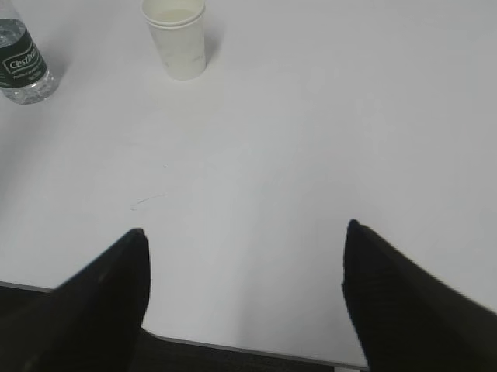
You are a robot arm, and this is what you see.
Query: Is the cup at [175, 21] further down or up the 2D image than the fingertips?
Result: up
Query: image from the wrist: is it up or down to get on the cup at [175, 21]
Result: up
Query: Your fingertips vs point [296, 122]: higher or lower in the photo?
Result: lower
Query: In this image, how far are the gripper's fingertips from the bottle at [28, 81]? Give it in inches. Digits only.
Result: 16.3
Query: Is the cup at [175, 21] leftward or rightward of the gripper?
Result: left
